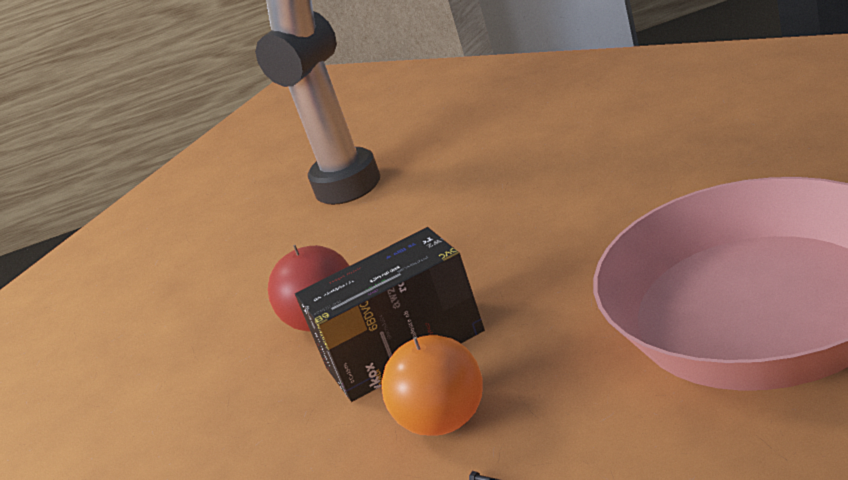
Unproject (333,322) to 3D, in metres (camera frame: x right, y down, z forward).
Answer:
(-0.071, 0.065, 0.813)

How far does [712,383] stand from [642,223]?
7.12 inches

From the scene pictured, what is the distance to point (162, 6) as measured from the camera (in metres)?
3.106

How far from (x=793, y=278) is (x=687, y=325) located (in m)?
0.093

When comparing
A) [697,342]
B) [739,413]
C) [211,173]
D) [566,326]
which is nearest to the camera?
[739,413]

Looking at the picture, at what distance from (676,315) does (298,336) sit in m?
0.345

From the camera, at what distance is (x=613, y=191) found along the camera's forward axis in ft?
3.329

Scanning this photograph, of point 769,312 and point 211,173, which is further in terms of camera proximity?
point 211,173

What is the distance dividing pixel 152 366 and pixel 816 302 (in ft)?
1.949

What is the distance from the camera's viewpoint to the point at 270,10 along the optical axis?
1.070m

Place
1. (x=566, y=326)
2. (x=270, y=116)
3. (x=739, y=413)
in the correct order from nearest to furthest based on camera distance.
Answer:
1. (x=739, y=413)
2. (x=566, y=326)
3. (x=270, y=116)

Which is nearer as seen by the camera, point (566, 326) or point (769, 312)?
point (769, 312)

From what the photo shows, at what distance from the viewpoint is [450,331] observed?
2.832 ft

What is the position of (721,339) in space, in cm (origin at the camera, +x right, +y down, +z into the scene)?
(22.2, 7.4, 77.5)

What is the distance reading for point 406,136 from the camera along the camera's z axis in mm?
1274

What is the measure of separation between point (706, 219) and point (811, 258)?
93mm

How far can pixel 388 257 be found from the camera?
2.837 ft

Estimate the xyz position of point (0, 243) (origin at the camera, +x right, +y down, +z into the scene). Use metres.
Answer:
(-1.364, 0.011, 3.350)

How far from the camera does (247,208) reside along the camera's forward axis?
1.230 m

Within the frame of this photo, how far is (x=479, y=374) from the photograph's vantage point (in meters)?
0.768

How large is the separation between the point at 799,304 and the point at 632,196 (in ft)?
0.807

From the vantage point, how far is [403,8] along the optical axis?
264.7 cm

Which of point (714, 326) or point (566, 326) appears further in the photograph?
point (566, 326)
